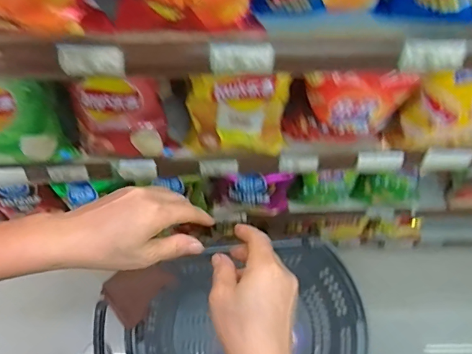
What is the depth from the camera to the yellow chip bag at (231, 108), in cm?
64.3
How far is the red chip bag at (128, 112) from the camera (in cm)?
64.2
